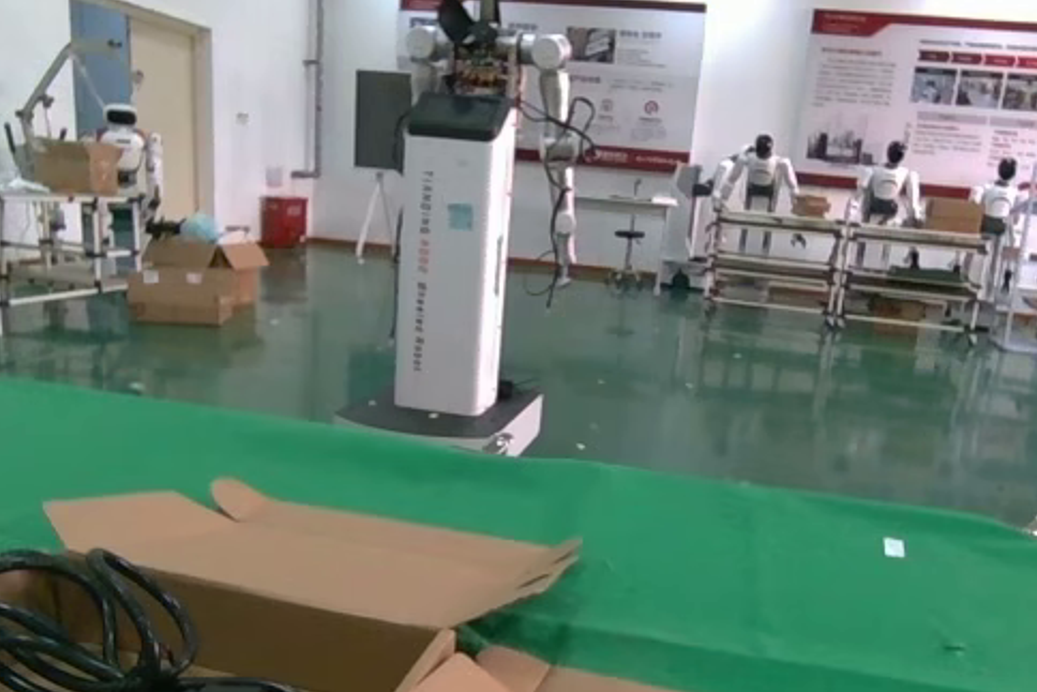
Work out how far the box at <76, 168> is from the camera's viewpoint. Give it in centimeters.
It's about 457.3 centimeters away.
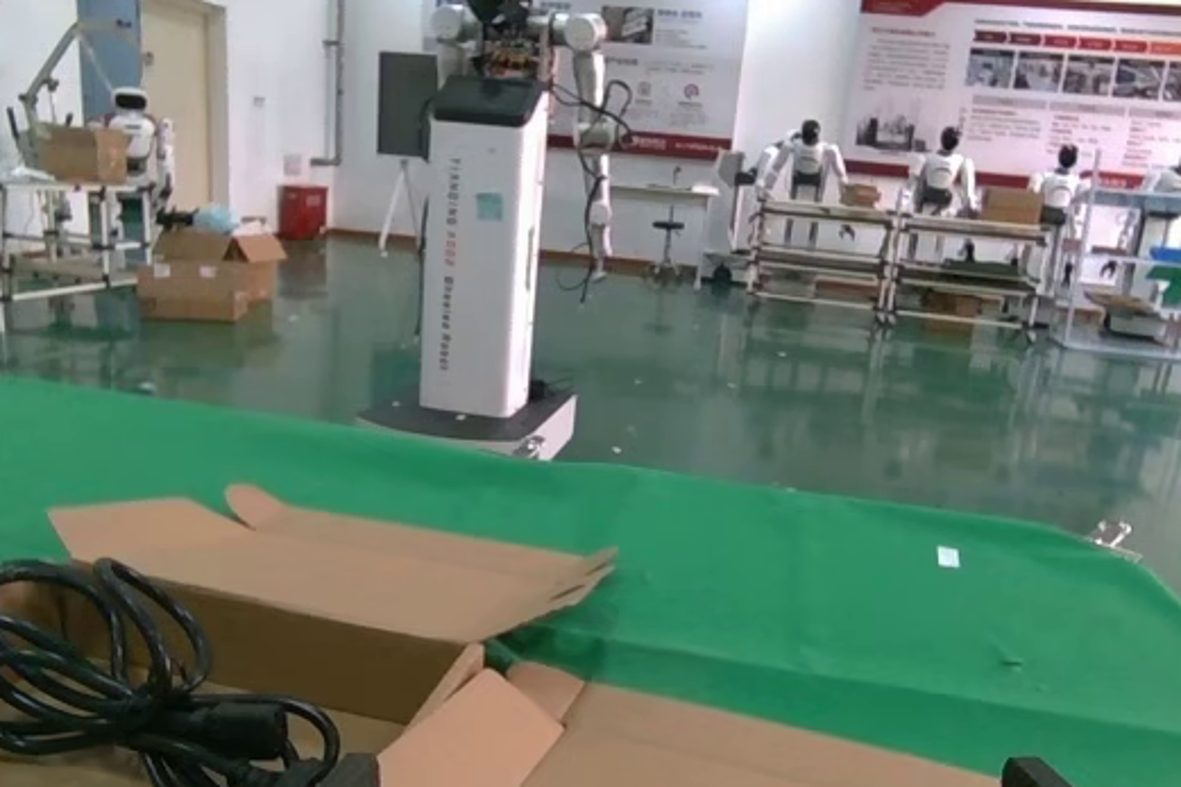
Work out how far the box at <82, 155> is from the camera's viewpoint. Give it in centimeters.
It's about 455.8 centimeters away.
